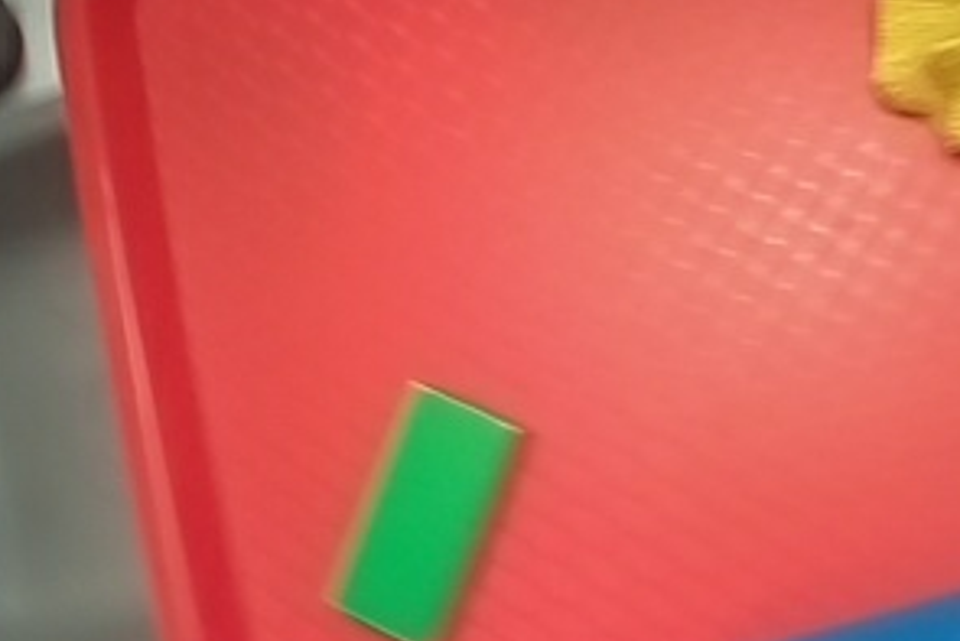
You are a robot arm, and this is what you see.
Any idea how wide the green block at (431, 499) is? 0.03 m
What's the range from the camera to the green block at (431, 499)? 0.28 m
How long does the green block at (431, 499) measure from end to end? 0.06 m
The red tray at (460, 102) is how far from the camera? 0.30 m
